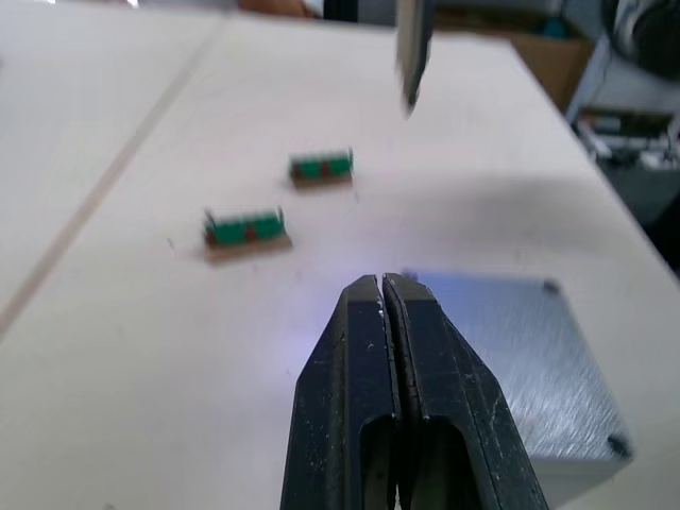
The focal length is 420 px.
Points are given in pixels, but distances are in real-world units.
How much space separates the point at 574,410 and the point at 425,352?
10.9 cm

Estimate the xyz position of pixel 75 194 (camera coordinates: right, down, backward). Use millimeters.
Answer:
(-184, -41, -286)

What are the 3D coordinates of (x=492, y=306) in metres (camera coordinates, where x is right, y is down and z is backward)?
(0.064, 0.022, -0.176)

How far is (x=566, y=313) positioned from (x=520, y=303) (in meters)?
0.02

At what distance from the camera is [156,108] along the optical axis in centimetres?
38.8

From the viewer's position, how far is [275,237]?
10.50 inches

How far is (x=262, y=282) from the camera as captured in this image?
24.3 centimetres

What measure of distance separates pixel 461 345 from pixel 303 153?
301 mm

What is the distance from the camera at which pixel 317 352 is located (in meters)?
0.07

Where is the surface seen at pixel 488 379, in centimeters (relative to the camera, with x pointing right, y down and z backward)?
(2.3, 2.0, -6.5)

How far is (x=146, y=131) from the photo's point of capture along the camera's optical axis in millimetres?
356

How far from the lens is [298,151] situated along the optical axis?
35.1 cm

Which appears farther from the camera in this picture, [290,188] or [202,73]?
[202,73]

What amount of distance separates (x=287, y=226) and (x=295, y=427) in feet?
0.75

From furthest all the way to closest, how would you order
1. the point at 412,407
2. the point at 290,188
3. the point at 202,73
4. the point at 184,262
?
the point at 202,73, the point at 290,188, the point at 184,262, the point at 412,407

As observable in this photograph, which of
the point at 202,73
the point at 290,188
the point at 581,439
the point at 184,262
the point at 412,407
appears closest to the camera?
the point at 412,407

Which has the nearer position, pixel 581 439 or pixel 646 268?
pixel 581 439

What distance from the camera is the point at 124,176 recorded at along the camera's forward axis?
30.6 cm

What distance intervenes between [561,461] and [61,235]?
11.25 inches

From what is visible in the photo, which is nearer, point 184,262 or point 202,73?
point 184,262

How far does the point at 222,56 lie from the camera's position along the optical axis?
495mm

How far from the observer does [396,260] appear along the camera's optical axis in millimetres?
266
